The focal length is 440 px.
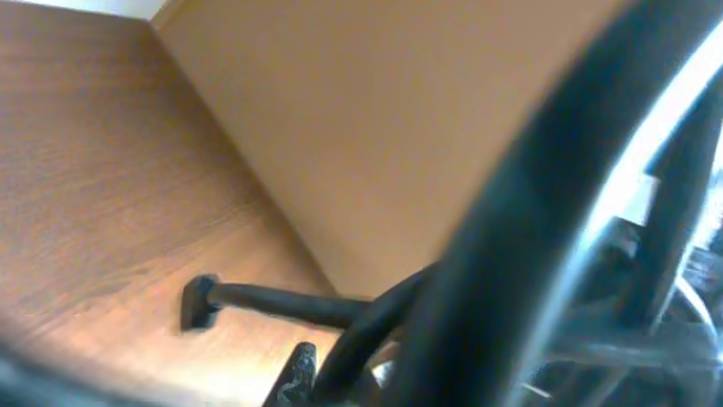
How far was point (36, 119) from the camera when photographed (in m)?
0.527

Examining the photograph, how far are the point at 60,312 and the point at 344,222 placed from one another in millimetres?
529

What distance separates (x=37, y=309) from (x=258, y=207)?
1.471 feet

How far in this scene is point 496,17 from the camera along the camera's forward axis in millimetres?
733

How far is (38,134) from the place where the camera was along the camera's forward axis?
0.519 meters

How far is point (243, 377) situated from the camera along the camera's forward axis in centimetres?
58.8

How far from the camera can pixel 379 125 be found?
0.817 meters

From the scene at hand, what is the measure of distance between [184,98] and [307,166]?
265mm

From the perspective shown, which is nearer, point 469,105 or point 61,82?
point 61,82

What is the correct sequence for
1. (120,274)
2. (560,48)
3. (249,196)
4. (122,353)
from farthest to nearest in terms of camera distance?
(249,196) > (560,48) > (120,274) > (122,353)

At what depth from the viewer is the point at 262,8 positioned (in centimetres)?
81.7

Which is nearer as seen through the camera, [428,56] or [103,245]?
[103,245]

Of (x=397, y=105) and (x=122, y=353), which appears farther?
(x=397, y=105)

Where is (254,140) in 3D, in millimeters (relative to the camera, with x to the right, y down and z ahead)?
(-216, -126, 881)

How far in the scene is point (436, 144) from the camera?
0.802 meters

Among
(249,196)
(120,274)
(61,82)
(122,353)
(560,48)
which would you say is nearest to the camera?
(122,353)

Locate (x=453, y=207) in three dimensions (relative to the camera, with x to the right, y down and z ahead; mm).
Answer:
(166, 8, 821)

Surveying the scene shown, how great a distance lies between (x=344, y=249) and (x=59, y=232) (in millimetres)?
519

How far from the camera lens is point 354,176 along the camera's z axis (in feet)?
2.793

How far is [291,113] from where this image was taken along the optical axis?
850 millimetres

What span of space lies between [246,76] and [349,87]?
20.9 cm

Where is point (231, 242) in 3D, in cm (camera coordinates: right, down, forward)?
(-21.4, 6.5, 71.6)

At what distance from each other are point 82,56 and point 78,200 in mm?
270
